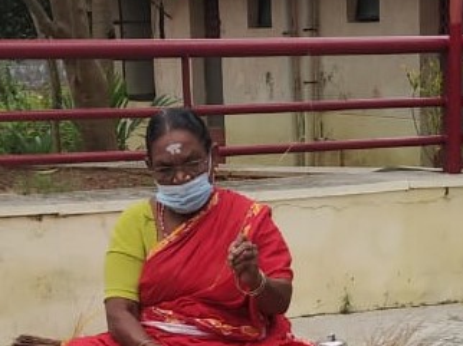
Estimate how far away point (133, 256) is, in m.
3.852
